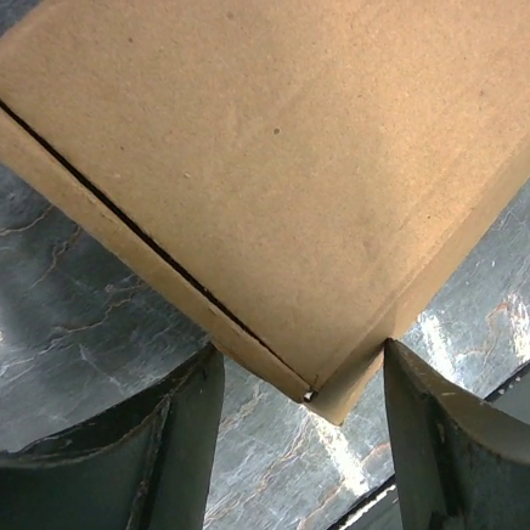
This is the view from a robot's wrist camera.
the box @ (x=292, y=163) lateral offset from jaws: 0.1 centimeters to the left
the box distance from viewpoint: 9.9 centimeters
